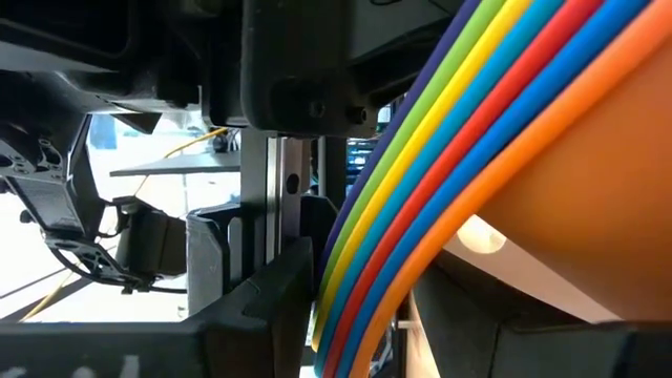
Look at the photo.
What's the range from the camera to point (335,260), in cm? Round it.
8 centimetres.
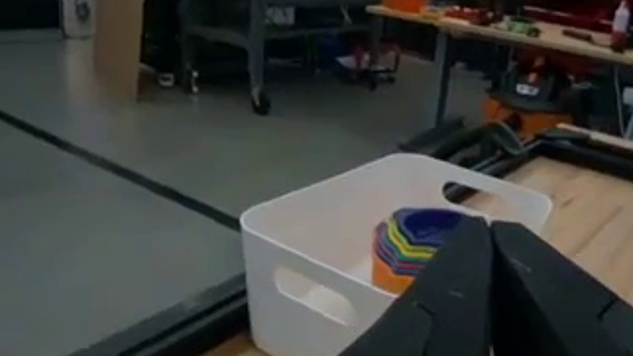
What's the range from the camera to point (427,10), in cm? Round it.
328 centimetres.
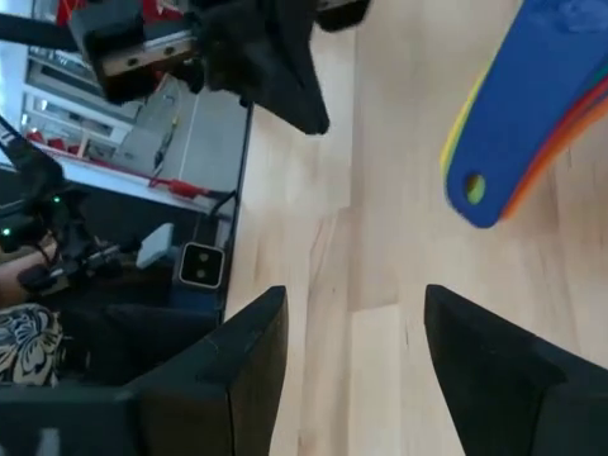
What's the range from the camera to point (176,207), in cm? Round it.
278 centimetres.
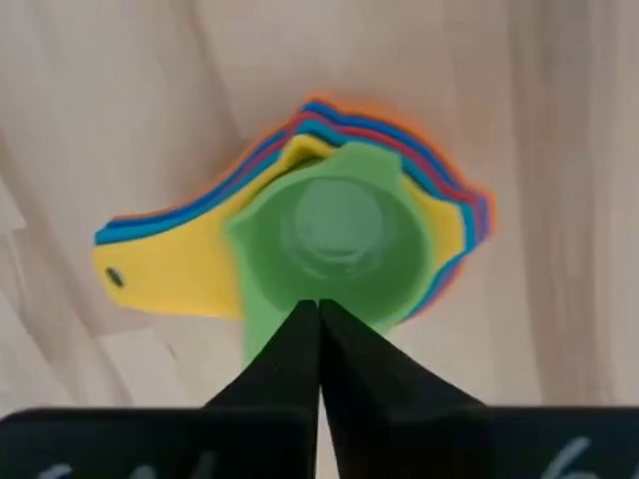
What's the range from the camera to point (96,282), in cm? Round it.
24 centimetres.
